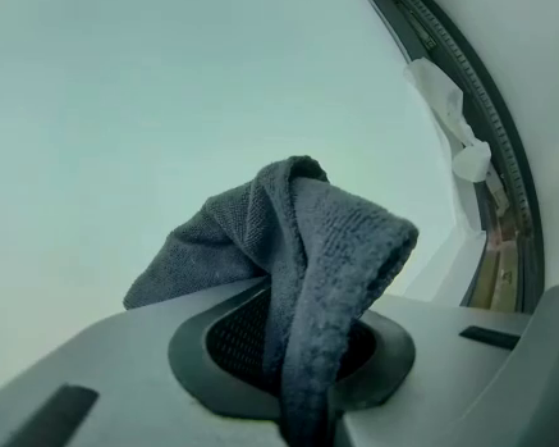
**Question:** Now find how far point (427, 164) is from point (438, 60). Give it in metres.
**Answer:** 0.264 m

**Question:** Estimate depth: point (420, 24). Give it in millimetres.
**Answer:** 229 mm

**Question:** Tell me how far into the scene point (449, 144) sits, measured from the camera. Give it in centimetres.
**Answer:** 28.0 cm

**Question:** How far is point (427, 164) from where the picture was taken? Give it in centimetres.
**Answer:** 27.1 cm

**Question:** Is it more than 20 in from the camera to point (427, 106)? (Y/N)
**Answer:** N

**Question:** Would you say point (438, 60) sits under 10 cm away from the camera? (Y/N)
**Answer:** N

